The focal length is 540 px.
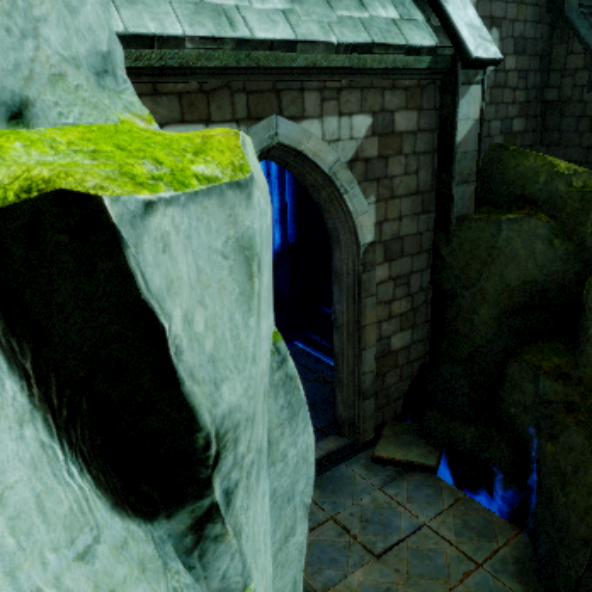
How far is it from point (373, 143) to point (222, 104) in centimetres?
254

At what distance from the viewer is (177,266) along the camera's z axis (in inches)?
71.5

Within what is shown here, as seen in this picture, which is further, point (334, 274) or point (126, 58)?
point (334, 274)

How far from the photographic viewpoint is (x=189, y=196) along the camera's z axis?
1.91m

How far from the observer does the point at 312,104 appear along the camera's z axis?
704 cm

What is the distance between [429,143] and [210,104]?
3911mm

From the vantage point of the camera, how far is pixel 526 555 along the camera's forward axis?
719 cm

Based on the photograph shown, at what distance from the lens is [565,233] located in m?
8.33

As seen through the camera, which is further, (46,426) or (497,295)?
(497,295)

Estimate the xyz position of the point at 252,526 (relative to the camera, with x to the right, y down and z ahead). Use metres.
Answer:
(-0.20, 1.07, 2.60)

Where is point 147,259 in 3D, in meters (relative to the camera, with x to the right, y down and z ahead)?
(-0.44, -0.11, 1.62)

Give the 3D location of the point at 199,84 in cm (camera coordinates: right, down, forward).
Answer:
(-108, -241, 607)

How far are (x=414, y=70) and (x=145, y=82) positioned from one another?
4.07 meters

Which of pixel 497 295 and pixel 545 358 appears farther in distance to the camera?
pixel 497 295

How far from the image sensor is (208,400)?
75.5 inches

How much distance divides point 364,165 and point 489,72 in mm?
5204

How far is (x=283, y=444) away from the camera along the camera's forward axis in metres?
4.45

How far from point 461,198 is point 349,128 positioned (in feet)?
8.23

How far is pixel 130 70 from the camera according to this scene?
549cm

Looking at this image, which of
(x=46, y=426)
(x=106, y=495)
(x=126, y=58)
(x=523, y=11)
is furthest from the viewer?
(x=523, y=11)

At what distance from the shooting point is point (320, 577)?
701 centimetres

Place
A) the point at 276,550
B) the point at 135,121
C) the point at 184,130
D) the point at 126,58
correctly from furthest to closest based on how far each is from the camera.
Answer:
the point at 184,130 > the point at 126,58 > the point at 276,550 > the point at 135,121

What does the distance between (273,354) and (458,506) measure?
5.27 m
